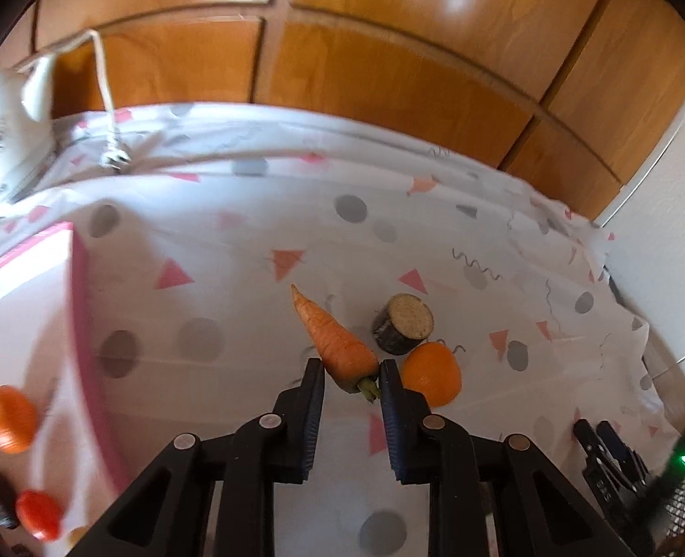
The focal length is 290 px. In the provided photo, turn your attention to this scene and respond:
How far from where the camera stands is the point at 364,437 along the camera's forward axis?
14.6 cm

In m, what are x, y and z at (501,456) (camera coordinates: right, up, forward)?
(0.045, -0.049, 0.059)

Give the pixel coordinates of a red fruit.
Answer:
[38, 513]

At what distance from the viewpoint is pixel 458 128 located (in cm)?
34.3

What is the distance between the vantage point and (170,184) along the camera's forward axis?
0.632ft

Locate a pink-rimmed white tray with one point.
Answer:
[81,322]

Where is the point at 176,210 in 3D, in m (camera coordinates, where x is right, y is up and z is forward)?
(-0.132, 0.056, 0.195)

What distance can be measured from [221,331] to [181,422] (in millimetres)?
61

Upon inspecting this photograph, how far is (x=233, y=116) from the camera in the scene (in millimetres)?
279

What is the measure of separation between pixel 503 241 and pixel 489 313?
0.110 metres

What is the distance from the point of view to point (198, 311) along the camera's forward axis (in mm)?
162

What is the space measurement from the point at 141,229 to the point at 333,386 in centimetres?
18.4

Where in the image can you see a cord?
[102, 78]

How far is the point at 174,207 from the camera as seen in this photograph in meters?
0.195

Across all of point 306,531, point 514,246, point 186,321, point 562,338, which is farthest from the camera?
point 514,246

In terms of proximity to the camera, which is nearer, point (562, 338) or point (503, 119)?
point (562, 338)

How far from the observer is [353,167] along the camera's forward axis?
0.247m

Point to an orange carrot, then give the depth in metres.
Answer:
(335, 343), 0.125 metres

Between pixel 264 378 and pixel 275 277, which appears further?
pixel 275 277

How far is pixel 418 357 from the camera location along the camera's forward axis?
16.1 cm

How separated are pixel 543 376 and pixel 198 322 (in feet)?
0.965
